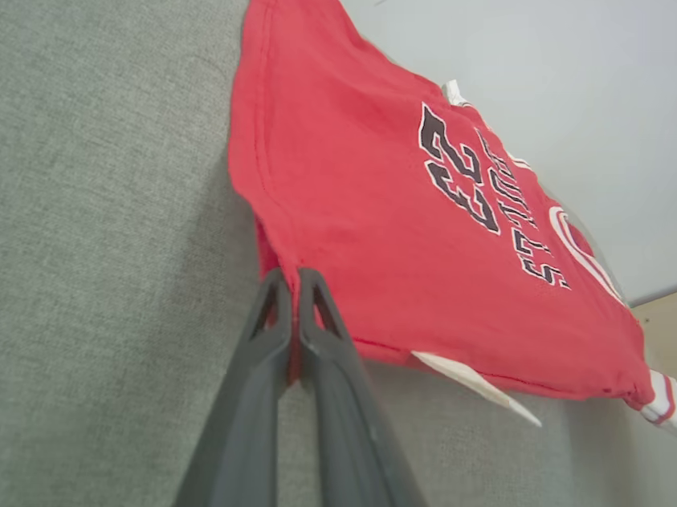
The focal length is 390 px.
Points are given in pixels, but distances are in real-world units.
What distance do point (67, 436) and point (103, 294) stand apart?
44 millimetres

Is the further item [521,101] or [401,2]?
[521,101]

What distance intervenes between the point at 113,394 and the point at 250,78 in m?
0.173

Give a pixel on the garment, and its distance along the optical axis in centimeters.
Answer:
(407, 227), 23.3 centimeters

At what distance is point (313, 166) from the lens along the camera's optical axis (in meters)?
0.212

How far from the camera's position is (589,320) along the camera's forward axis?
312 mm

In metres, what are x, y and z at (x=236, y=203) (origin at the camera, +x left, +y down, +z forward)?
(0.044, -0.022, 0.167)

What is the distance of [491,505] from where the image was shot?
0.677 feet

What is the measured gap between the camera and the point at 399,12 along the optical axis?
0.574 meters

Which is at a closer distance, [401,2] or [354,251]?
[354,251]

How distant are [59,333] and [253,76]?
0.165 metres

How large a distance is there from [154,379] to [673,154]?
1.021m

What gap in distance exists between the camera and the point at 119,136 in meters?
0.141

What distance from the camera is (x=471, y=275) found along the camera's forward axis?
9.79 inches

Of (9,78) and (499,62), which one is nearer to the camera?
(9,78)

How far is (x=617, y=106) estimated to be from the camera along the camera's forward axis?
28.82 inches

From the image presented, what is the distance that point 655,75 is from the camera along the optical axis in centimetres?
69.2

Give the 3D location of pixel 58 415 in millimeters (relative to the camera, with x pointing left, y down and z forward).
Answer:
(80, 47, 99)
